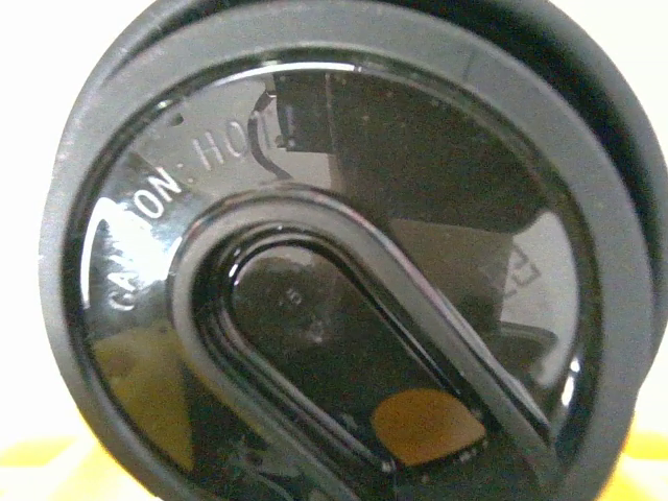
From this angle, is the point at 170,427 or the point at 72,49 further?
the point at 72,49

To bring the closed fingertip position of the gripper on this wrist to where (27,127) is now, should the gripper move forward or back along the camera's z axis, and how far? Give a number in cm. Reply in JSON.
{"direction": "forward", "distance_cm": 8.2}

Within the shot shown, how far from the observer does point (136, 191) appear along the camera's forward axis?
6.6 centimetres

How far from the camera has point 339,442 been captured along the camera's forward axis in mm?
71

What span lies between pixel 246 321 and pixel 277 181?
0.082ft

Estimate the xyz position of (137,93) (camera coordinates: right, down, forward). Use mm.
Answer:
(-28, -23, 59)

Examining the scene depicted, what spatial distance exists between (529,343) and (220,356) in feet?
0.164

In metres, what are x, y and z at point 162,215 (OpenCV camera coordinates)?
(-0.028, -0.006, 0.068)

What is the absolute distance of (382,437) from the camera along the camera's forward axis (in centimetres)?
7.1

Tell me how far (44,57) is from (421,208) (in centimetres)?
18.0

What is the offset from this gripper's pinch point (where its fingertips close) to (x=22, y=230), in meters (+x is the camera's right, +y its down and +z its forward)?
(-0.145, -0.045, 0.097)

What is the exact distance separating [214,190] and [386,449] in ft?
0.173

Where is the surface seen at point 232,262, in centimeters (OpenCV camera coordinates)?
(-1.6, 0.2, 6.8)

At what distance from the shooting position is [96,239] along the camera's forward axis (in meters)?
0.068

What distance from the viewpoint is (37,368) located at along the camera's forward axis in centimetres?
21.4

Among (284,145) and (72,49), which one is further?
(72,49)

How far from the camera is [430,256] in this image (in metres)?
0.062

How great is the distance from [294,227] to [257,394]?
3.0 cm

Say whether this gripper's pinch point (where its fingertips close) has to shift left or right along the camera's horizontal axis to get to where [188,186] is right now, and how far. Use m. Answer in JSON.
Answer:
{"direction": "left", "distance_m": 0.024}

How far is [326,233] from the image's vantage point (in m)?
0.063

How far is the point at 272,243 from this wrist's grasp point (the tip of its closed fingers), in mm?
46

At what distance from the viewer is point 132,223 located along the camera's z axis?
2.67 inches

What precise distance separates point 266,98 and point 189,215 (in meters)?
0.022

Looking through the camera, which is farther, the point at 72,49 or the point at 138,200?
the point at 72,49

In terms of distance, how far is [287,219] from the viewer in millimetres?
63
